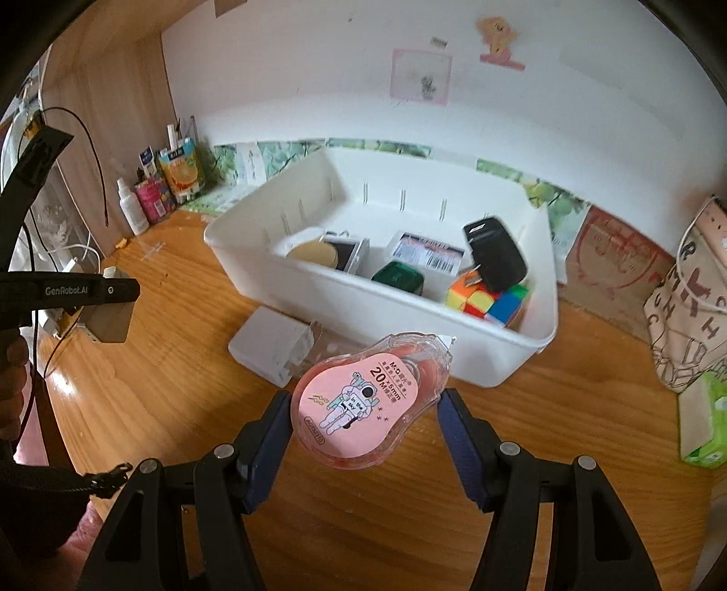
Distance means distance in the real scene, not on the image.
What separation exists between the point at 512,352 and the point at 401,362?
98 mm

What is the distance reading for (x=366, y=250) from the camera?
0.309 m

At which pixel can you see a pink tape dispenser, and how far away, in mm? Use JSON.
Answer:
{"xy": [364, 405], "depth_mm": 106}

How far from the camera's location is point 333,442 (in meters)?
0.100

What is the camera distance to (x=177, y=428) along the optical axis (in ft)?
0.669

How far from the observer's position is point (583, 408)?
0.204 meters

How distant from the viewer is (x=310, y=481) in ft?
0.605

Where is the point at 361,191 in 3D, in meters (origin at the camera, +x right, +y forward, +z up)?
(-0.011, 0.401, 0.199)

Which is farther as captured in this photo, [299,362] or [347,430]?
[299,362]

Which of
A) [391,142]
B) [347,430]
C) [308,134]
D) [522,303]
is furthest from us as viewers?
[308,134]

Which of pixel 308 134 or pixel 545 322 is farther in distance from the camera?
pixel 308 134

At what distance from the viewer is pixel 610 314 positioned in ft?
0.883

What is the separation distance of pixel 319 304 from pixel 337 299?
2.6cm

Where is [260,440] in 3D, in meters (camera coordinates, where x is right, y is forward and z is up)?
(-0.033, 0.077, -0.037)

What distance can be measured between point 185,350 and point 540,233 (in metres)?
0.405

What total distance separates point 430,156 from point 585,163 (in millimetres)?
205

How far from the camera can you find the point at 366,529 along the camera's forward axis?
161mm

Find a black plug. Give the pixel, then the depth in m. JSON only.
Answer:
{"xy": [495, 262], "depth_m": 0.186}

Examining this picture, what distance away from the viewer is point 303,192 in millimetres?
360
